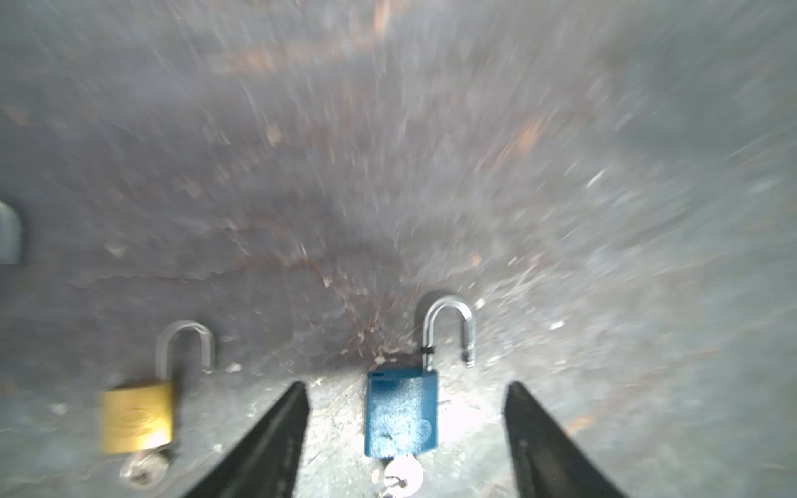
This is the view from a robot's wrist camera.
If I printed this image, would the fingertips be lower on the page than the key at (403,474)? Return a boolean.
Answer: false
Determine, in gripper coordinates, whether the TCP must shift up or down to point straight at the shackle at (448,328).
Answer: down
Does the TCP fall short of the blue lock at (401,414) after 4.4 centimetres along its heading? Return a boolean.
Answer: false
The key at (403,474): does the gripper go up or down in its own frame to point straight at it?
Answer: down
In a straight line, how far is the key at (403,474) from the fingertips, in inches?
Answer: about 3.4 inches
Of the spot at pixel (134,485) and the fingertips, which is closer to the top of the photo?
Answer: the fingertips
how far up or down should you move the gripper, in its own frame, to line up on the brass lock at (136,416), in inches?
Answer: down: 1.2 inches
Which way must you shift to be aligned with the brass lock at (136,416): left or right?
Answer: left
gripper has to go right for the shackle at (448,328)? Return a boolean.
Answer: true
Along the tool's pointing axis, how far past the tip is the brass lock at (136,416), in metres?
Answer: about 0.017 metres
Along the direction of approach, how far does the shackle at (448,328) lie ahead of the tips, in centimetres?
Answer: about 6.1 centimetres
